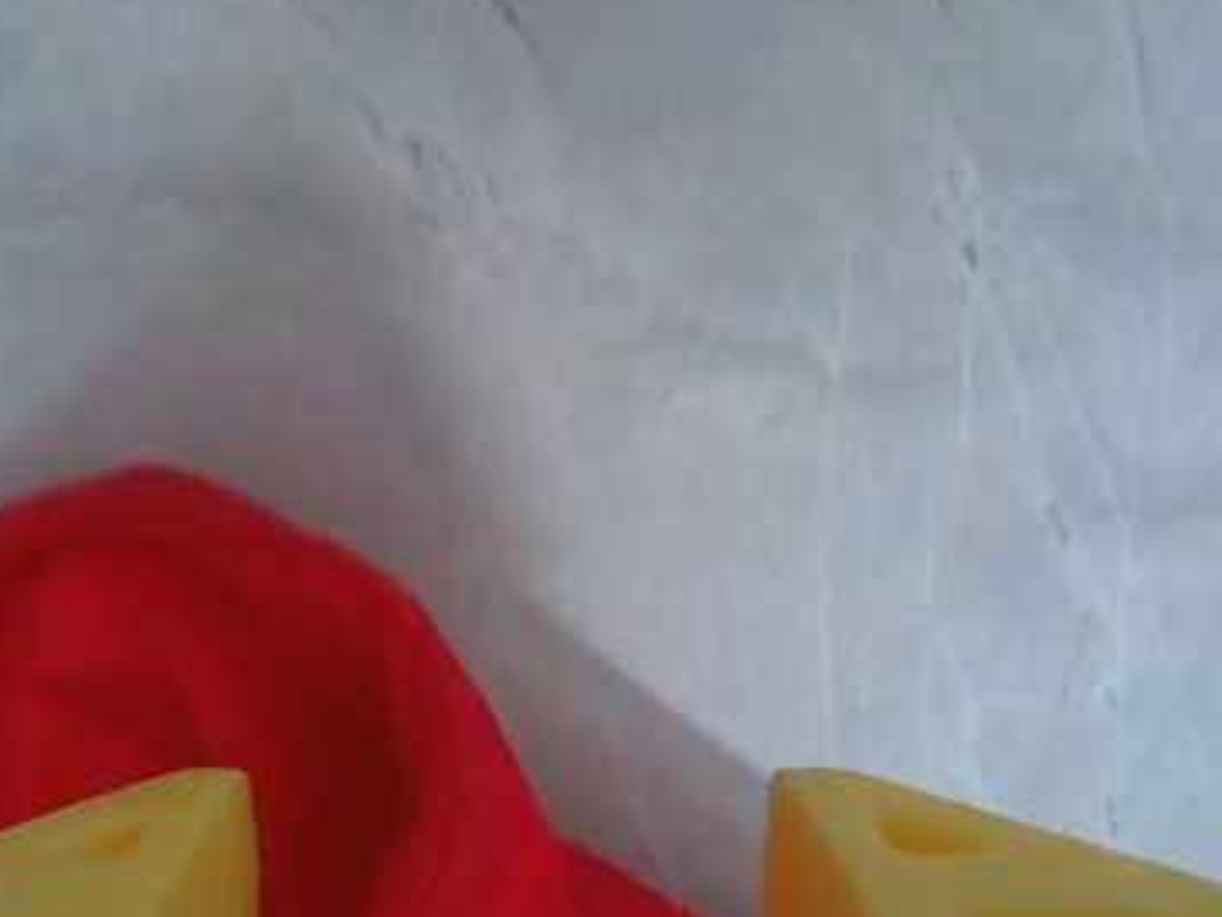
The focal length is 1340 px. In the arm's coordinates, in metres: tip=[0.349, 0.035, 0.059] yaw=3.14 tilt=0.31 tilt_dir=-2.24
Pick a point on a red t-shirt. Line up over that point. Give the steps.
Red t-shirt: pixel (168, 657)
Going straight down, the gripper lands at: (465, 716)
Gap right in the picture ≈ -0.024 m
Gap up in the picture ≈ 0.005 m
Picture right, in the arm's axes = (cos(yaw), sin(yaw)) = (cos(3.14), sin(3.14)) = (-1.000, 0.002)
Picture up, in the arm's axes = (-sin(yaw), cos(yaw)) = (-0.002, -1.000)
Move = gap right * picture right + gap up * picture up = -0.024 * (-1.000, 0.002) + 0.005 * (-0.002, -1.000) = (0.024, -0.005) m
New position = tip + move = (0.349, 0.035) + (0.024, -0.005) = (0.373, 0.030) m
Length of the move = sqrt(0.024^2 + (-0.005)^2) = 0.025 m
Lined up before moving (within 0.02 m)? 0.025 >= 0.02, so no
